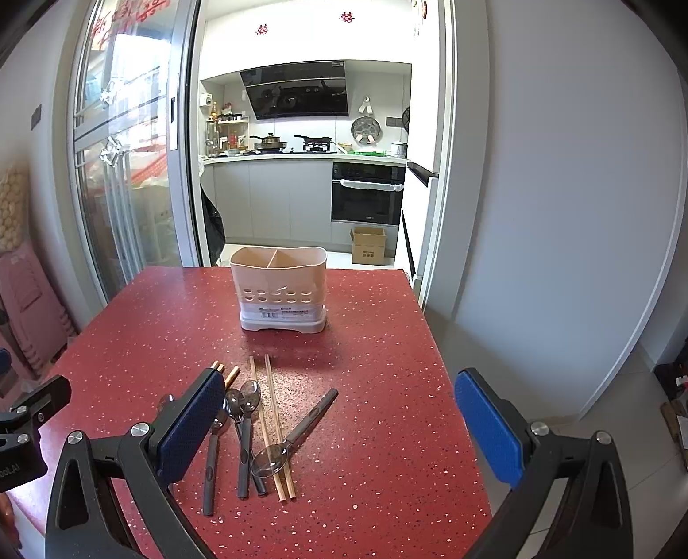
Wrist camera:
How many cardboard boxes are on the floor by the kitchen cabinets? One
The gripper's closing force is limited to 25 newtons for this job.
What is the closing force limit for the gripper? 25 newtons
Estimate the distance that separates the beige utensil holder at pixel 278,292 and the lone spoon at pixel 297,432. Approx. 8.7 inches
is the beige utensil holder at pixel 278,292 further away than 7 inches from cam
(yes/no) Yes
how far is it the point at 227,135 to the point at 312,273 Approx. 97.9 inches
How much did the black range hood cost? Can't tell from the photo
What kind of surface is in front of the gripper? It is a red tabletop with small light speckles.
